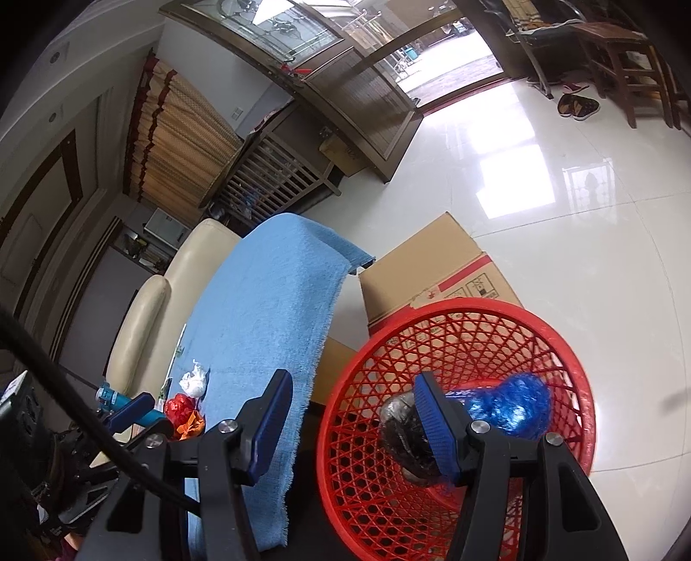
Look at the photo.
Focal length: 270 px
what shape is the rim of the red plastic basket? the rim is round, like a big circle.
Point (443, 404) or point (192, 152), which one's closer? Looks like point (443, 404).
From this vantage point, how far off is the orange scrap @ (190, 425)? That's 33.9 centimetres.
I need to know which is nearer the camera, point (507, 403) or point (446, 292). Point (507, 403) is nearer the lens.
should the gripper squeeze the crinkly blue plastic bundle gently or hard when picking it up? gently
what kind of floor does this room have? shiny, pale tiles
